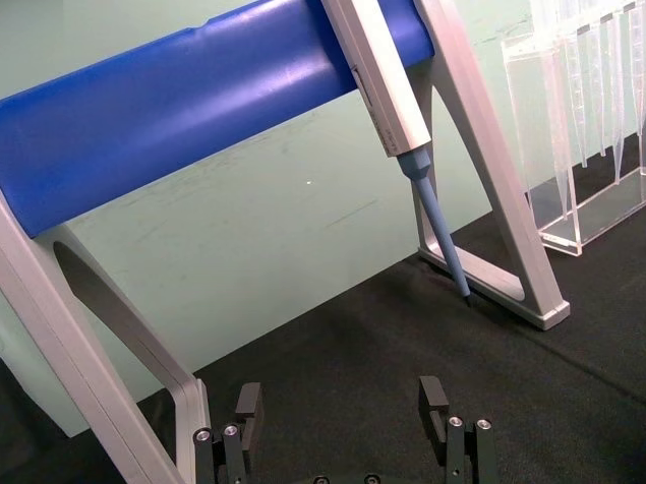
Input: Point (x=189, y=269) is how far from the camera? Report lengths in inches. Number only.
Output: 27.3
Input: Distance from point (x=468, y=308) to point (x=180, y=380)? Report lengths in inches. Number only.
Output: 10.5
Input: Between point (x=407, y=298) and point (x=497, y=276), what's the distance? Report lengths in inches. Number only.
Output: 3.4
